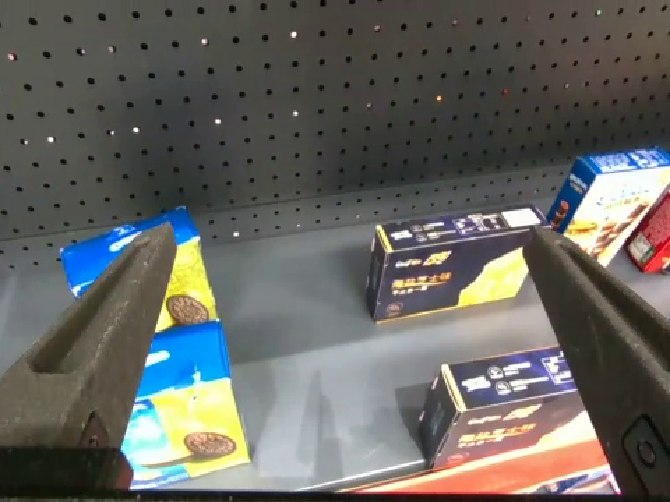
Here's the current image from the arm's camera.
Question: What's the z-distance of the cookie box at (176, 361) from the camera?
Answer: 263 millimetres

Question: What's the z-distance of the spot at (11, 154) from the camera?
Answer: 395 millimetres

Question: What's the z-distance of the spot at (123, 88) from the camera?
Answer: 382 millimetres

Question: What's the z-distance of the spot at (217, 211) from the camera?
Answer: 504 millimetres

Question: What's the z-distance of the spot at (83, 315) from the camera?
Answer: 85 millimetres

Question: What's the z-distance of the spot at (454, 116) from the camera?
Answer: 489 millimetres

